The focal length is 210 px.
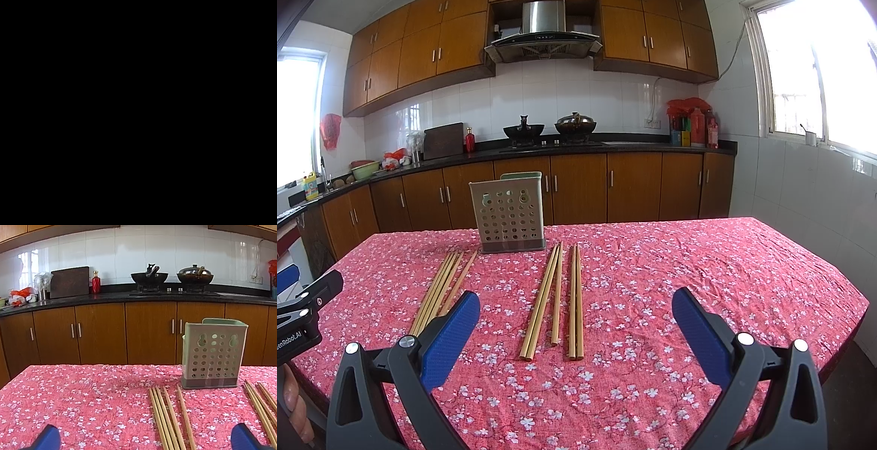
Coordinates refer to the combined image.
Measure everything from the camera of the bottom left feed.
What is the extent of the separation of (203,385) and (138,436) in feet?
0.658

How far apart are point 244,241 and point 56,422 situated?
7.553 ft

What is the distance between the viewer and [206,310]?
1.465 meters

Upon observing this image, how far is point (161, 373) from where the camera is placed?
19.51 inches

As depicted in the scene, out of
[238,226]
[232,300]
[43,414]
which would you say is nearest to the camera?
[43,414]

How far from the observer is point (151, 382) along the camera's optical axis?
0.454 meters

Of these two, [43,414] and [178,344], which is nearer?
[43,414]

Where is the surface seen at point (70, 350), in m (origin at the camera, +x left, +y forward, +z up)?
(0.539, 1.560, -0.090)

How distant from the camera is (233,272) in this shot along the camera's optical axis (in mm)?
1908

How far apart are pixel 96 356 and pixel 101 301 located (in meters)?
0.425

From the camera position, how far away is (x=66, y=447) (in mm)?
254

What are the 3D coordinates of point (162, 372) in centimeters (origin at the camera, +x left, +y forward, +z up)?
(-5.9, 50.0, -8.6)

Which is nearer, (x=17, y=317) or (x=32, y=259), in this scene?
(x=17, y=317)

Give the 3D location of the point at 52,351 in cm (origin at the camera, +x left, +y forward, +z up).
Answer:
(69.9, 156.6, -9.7)

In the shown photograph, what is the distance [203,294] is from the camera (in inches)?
61.04

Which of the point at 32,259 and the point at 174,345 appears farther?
the point at 32,259

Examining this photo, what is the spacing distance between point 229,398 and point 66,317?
1.366 meters

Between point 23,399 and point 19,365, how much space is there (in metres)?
1.476

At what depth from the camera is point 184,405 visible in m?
0.347

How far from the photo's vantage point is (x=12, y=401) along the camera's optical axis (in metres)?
0.371

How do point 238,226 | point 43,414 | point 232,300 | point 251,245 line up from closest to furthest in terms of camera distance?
point 43,414 < point 232,300 < point 238,226 < point 251,245

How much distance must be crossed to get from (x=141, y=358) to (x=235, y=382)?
1.174m

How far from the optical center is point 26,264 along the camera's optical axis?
76.37 inches
